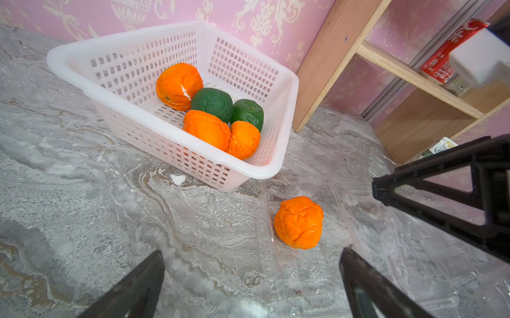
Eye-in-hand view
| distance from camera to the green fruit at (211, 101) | 288 millimeters |
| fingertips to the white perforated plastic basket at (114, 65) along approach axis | 202 millimeters |
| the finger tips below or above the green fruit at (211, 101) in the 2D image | below |
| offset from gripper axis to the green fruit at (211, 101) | left by 67 millimeters, up by 32 millimeters |
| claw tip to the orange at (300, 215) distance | 150 millimeters |
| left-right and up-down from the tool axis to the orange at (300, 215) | right by 61 millimeters, down by 80 millimeters |
